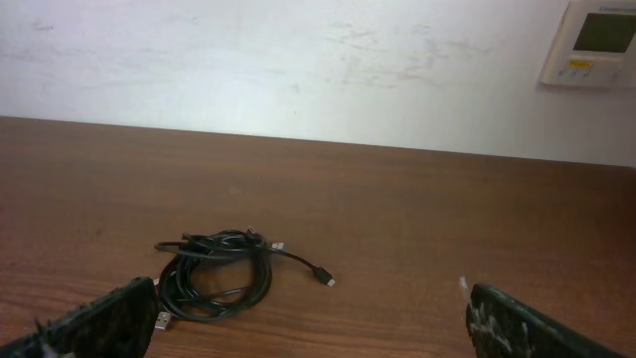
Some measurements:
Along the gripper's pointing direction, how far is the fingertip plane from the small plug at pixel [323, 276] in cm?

roughly 17.8 centimeters

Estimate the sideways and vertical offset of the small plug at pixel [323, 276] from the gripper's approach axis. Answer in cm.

0.7 centimeters to the right / 15.1 centimeters down

